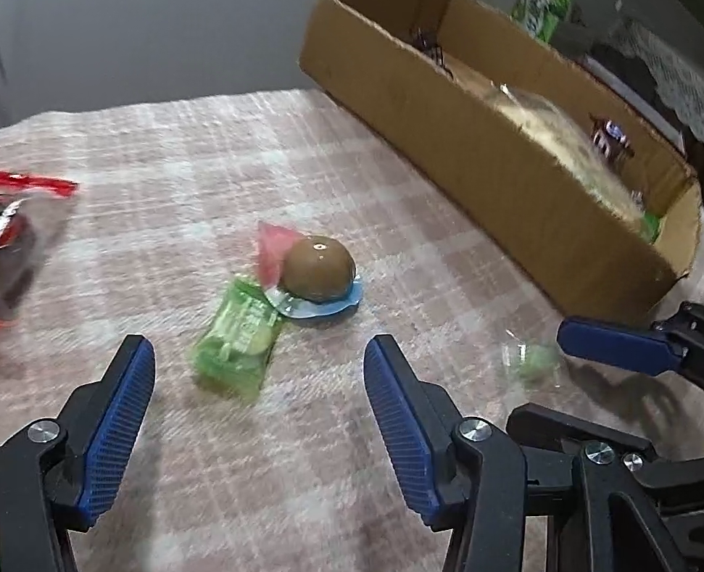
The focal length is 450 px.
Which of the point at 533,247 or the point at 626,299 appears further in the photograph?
the point at 533,247

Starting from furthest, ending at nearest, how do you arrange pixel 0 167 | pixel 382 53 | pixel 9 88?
pixel 9 88, pixel 382 53, pixel 0 167

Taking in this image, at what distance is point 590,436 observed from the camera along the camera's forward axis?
125 millimetres

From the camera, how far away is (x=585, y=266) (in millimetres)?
187

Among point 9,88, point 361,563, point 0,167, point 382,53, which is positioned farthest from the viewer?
point 9,88

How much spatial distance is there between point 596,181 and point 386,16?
0.616ft

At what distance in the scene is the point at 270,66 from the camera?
63.7 cm

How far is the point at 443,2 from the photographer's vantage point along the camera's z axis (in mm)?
311

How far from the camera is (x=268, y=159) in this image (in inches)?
8.16

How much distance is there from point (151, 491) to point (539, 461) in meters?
0.104

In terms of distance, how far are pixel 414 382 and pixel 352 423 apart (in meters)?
0.053

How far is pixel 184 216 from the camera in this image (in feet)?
0.565

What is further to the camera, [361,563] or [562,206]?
[562,206]

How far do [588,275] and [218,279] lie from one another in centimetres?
16.4

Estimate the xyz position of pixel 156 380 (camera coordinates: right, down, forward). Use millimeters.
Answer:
(-62, 32, 133)

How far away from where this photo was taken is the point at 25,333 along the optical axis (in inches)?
4.81

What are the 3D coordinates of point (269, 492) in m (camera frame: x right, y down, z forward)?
(-0.023, 0.065, 0.126)

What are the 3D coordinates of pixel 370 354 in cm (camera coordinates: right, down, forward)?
(0.5, 1.9, 12.4)

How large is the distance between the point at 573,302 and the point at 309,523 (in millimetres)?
158

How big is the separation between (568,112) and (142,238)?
31.1 cm

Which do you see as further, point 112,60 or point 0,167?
point 112,60

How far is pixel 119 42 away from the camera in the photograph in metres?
0.477

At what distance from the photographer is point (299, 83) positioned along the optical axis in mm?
692
